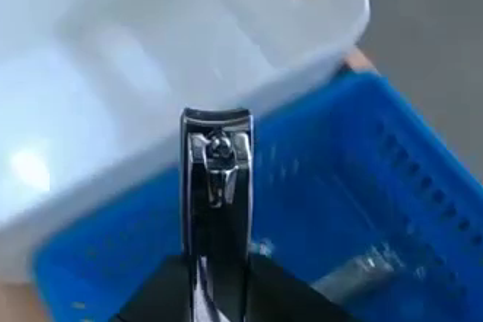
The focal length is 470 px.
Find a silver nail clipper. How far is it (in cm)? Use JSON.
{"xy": [216, 131], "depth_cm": 8.4}
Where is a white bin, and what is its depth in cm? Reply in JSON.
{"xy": [25, 73], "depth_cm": 26.2}
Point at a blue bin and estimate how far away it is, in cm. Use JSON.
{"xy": [362, 184], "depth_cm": 21.3}
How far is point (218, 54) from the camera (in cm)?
25.8
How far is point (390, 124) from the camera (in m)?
0.185
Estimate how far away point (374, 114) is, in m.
0.189
